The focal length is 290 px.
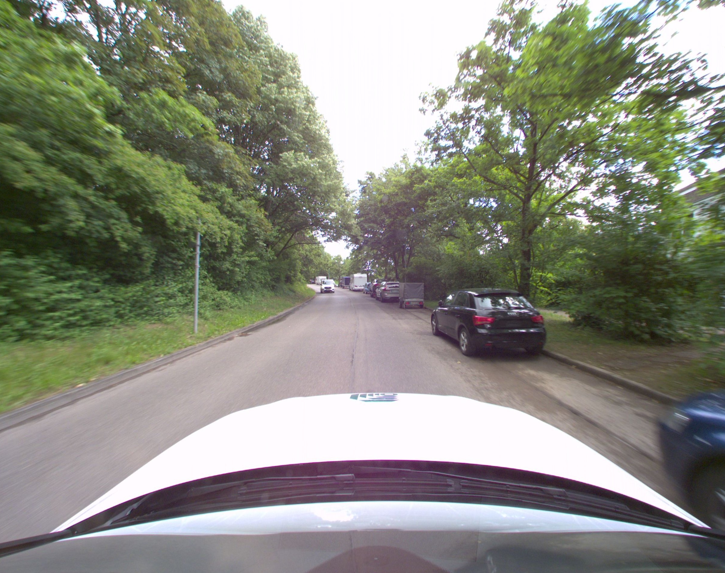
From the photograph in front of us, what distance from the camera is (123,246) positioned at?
7.43 metres

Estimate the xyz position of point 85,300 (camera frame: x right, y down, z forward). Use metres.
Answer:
(-5.72, 0.28, 6.20)

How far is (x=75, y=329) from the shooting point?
18.9ft

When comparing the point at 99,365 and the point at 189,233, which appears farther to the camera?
the point at 189,233

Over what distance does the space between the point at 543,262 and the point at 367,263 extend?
48.8 metres

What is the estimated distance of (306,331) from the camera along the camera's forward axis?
387 inches

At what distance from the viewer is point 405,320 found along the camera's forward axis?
12.0 metres

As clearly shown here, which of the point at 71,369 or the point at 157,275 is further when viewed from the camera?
the point at 157,275

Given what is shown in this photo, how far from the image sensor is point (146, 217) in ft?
24.2

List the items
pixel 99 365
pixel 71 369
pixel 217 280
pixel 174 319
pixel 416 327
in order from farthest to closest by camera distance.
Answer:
1. pixel 217 280
2. pixel 416 327
3. pixel 174 319
4. pixel 99 365
5. pixel 71 369

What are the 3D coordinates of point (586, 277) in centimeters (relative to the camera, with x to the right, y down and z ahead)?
(588, -23, 752)

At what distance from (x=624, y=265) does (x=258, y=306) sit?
554 inches

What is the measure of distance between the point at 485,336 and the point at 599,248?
378 cm

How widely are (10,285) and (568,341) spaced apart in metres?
10.8

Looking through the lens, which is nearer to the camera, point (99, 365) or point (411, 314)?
point (99, 365)

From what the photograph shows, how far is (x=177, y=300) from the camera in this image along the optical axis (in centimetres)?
900

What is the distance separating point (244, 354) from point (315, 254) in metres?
36.9

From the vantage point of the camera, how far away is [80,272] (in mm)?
5803

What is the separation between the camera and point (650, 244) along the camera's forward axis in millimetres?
5857

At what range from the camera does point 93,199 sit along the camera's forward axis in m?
5.25

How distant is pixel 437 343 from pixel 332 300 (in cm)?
1854

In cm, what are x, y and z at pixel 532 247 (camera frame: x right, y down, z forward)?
(609, -136, 1024)

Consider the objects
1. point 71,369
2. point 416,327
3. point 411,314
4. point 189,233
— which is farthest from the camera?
point 411,314
